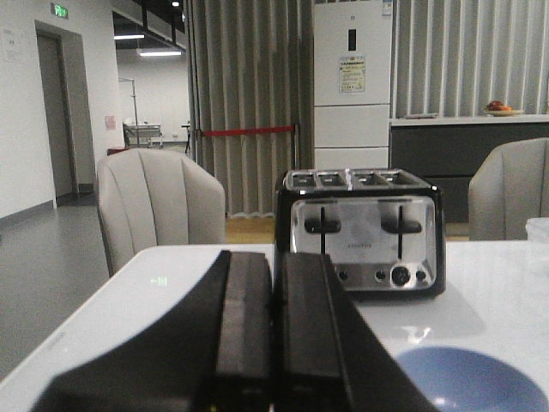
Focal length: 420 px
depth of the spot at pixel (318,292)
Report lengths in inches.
It's roughly 3.8in from the lens.

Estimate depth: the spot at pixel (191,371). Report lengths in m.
It's about 0.065m away.

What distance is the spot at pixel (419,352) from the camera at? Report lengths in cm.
Depth: 42.3cm.

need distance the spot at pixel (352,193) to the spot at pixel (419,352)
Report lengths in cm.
My estimate is 25.8cm.

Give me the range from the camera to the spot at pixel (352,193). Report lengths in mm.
Maybe 627mm.

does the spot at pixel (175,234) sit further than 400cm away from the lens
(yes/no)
no

